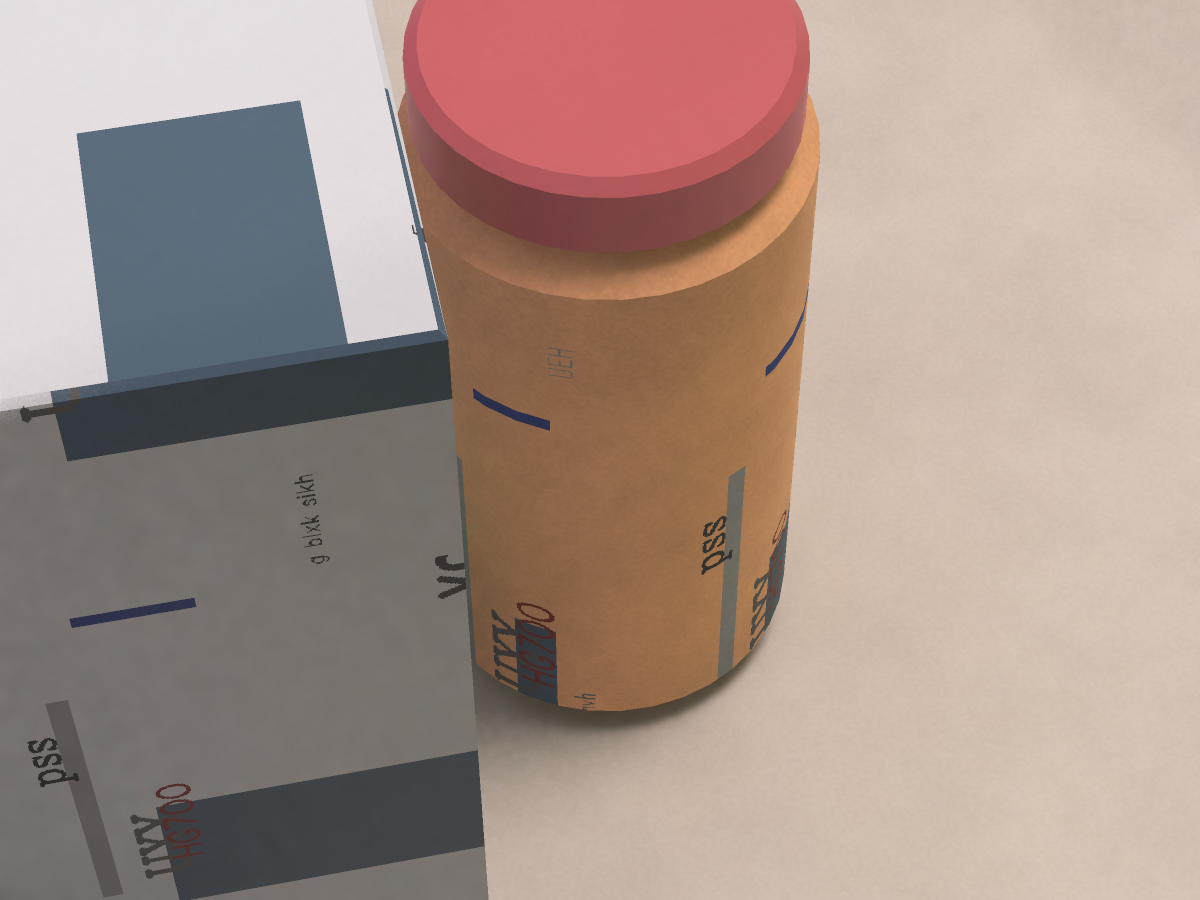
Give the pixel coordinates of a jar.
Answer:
(617, 324)

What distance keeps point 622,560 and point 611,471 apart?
2.3 centimetres

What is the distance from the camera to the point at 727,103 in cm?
38.1

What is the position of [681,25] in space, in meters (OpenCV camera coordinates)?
(0.011, -0.059, 0.390)

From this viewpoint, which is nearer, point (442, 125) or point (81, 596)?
point (81, 596)

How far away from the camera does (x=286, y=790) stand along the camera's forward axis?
32.8 centimetres

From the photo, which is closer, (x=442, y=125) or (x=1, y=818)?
(x=1, y=818)

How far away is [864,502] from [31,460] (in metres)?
0.255

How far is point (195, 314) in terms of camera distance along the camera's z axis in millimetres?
271

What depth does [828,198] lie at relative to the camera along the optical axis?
1.801 ft

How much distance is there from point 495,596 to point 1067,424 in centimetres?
12.3

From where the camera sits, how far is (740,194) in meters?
0.383

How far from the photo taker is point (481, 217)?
38.5 centimetres

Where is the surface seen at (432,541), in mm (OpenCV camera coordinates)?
(-18, 10, 295)

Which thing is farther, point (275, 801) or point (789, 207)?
point (789, 207)

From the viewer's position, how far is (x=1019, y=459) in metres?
0.510

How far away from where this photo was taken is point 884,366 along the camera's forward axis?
1.717 ft

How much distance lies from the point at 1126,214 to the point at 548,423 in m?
0.180
